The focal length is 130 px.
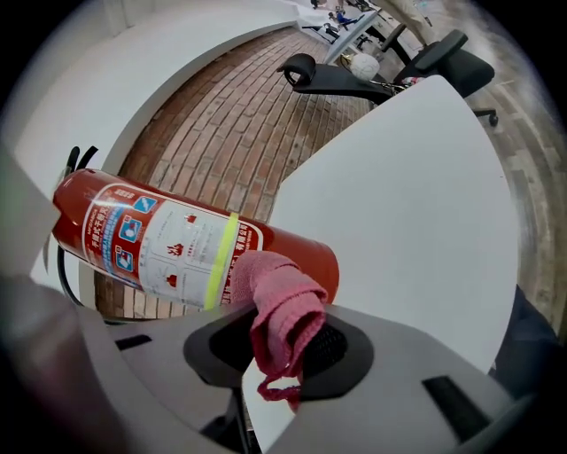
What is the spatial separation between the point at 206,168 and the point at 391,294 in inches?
25.41

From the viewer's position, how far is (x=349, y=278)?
153 millimetres

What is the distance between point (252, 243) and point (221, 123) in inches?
26.62

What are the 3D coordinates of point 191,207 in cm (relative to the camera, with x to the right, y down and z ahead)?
(-9.3, -2.5, 12.4)

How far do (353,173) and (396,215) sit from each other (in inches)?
4.39

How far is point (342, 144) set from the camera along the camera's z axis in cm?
24.1

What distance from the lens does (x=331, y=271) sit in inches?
6.53

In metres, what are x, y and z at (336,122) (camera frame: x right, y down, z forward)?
(0.390, -0.766, 0.759)

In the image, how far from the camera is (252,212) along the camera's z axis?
549 mm

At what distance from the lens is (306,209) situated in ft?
1.01

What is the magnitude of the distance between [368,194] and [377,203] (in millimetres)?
22

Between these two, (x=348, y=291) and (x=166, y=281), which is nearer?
(x=166, y=281)

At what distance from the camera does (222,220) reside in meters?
0.13

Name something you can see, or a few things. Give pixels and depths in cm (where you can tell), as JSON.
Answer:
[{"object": "white table", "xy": [415, 204]}, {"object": "cloth", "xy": [282, 311]}, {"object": "fire extinguisher", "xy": [159, 235], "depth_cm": 9.4}]

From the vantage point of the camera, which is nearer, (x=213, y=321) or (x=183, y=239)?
(x=213, y=321)

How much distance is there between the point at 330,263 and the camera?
171 millimetres

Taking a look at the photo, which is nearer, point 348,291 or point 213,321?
point 213,321

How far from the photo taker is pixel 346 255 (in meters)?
0.17
